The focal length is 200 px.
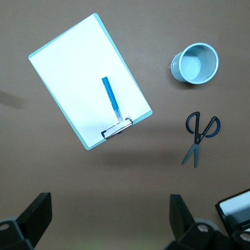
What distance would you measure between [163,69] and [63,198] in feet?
1.590

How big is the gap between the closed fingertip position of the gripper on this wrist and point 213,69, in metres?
0.410

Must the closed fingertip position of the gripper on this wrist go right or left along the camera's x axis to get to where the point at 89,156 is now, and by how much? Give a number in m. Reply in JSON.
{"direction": "left", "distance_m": 0.095}

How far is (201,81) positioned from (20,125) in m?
0.507

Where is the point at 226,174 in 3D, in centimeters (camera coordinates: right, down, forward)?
(30.3, 14.7, 59.4)

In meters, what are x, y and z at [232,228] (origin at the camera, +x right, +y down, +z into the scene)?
(0.313, 0.304, 0.582)

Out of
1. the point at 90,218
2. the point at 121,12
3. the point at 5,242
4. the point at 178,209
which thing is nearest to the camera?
the point at 5,242

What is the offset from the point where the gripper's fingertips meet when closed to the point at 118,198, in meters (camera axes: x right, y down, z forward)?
(-0.010, 0.164, 0.453)

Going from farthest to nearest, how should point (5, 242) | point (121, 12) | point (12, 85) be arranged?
point (12, 85) → point (121, 12) → point (5, 242)

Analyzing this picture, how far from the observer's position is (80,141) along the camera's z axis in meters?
0.588

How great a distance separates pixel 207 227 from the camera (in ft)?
0.337

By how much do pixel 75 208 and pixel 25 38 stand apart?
0.516 m

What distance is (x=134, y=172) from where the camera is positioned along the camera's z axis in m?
0.601

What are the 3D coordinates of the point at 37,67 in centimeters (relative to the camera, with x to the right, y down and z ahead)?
(-24.0, -16.0, 55.3)

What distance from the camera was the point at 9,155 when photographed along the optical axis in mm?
600

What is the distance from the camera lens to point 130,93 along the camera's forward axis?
560 mm

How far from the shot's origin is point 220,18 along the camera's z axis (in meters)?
0.523

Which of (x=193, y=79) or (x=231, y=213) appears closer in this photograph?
(x=193, y=79)

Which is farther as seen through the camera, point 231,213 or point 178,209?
point 231,213

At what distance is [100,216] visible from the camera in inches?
24.74

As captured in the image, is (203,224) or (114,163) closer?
(203,224)

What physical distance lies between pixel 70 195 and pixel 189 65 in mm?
516

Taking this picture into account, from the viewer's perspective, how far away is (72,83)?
55.8 centimetres

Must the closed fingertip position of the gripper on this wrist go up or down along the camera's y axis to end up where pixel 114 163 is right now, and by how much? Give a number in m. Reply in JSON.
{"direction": "down", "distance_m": 0.055}

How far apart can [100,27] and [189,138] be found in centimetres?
39.2

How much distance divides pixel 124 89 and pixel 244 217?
518 mm

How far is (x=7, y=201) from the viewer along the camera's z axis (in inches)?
24.64
